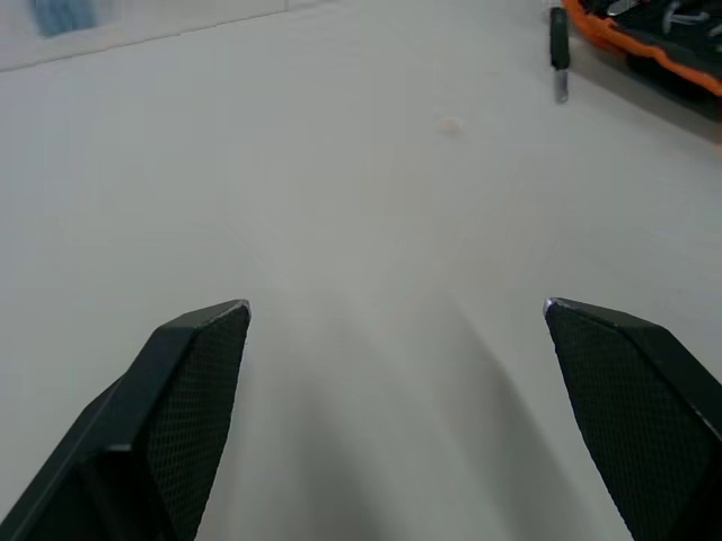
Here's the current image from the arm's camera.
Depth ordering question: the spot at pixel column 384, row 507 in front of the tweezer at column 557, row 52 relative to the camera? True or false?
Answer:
True
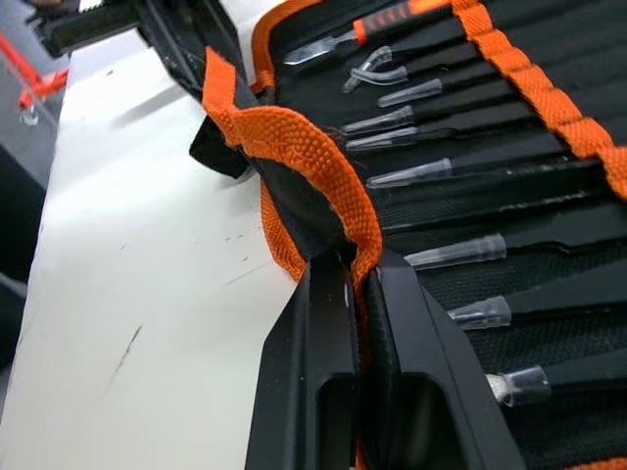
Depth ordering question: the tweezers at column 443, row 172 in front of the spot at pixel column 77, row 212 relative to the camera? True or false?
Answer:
True
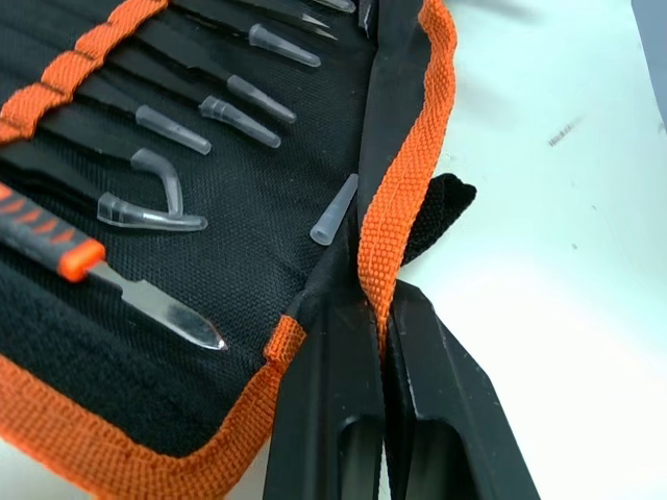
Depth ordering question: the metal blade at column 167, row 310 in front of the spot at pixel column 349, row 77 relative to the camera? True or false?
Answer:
True
